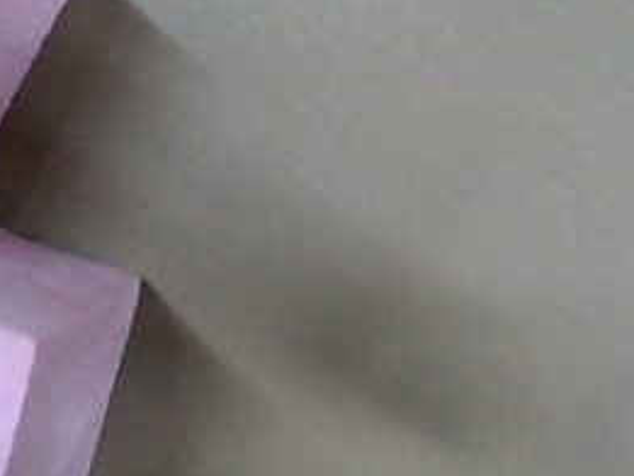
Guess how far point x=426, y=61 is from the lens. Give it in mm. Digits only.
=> 212
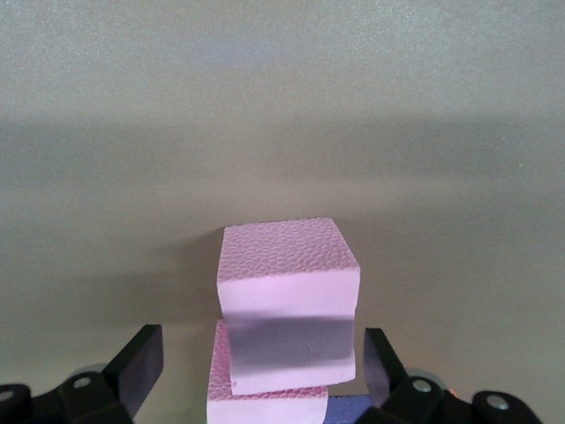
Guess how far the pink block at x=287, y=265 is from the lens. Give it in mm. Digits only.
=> 144
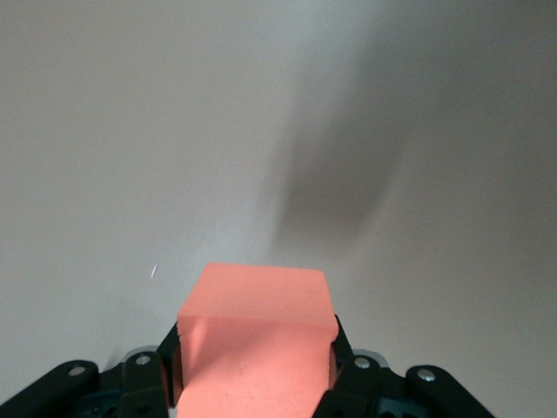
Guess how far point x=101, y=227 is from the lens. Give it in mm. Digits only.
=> 312
